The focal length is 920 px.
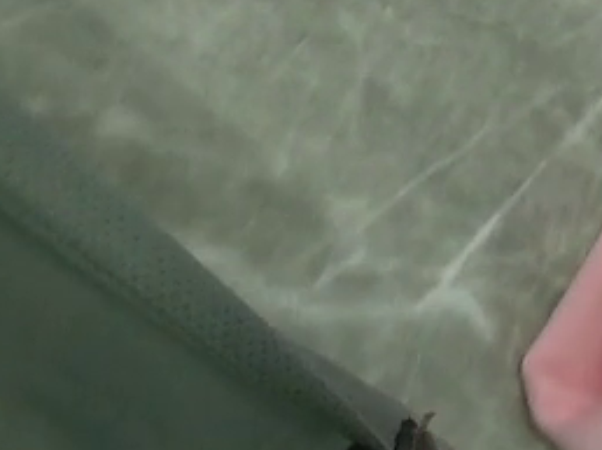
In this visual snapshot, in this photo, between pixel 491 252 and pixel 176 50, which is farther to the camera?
pixel 491 252

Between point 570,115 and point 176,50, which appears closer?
point 176,50

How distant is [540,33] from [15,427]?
0.155 metres

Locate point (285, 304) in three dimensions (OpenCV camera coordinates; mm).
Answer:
(-3, 18, 212)

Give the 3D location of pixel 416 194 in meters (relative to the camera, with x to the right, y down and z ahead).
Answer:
(0.028, -0.007, 0.223)

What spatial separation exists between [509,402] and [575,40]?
0.096 meters

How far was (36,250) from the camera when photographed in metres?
0.186

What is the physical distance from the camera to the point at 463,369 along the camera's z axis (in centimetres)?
22.8

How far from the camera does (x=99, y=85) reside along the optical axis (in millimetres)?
198

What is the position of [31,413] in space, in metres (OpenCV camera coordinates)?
(-0.052, 0.037, 0.185)

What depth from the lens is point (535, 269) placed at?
235 mm

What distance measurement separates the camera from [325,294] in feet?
0.705

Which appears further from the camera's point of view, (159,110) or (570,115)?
(570,115)

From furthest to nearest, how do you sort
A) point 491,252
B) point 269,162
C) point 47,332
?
point 491,252
point 269,162
point 47,332

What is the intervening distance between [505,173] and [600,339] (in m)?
0.052

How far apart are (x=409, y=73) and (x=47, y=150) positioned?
0.084 metres

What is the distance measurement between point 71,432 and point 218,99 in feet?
0.251

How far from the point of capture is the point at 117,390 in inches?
7.47

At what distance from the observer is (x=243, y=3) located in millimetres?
208

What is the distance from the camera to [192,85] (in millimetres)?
204

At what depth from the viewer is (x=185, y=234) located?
203 mm

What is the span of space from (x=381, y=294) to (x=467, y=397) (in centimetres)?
3.6

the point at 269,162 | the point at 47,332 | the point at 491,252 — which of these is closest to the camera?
the point at 47,332
